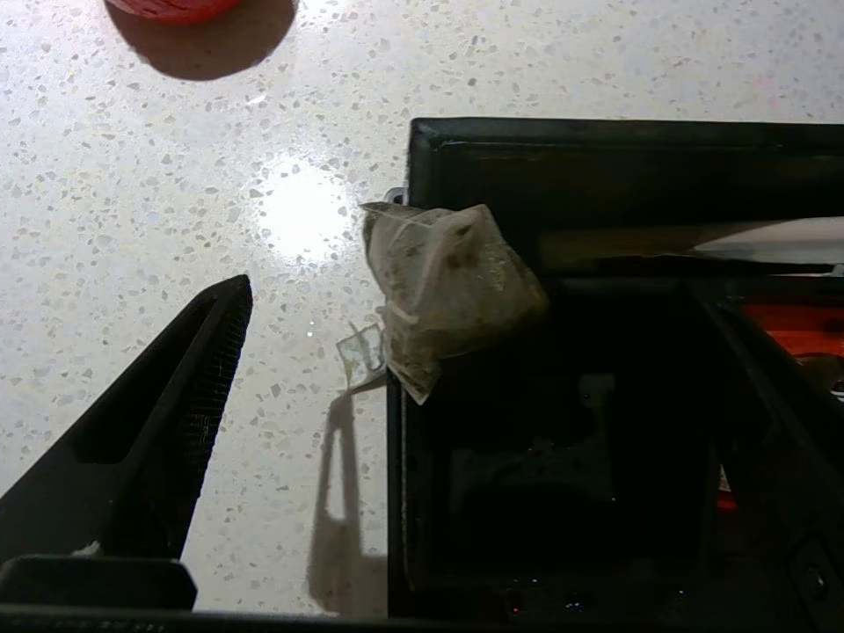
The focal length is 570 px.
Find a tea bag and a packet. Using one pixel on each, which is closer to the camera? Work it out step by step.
Tea bag: pixel (447, 289), depth ≈ 10.9 cm
Packet: pixel (843, 367), depth ≈ 16.8 cm
Depths: 10.9 < 16.8
Closer to the camera: tea bag
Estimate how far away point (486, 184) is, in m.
0.147
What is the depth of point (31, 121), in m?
0.207
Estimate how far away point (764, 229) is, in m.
0.167
